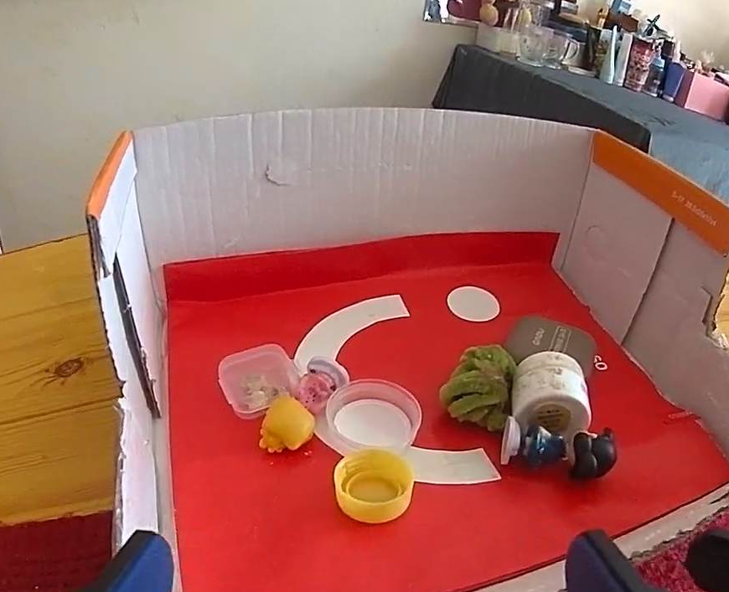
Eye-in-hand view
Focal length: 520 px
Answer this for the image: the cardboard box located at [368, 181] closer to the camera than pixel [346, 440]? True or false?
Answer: False
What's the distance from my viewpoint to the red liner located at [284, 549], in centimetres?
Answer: 16.8 cm
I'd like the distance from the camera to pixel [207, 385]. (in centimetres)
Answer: 23.8 cm
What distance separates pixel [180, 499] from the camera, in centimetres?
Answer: 18.3 cm
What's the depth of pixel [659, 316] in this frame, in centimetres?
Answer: 26.6 cm
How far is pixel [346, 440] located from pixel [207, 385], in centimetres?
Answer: 7.8 cm
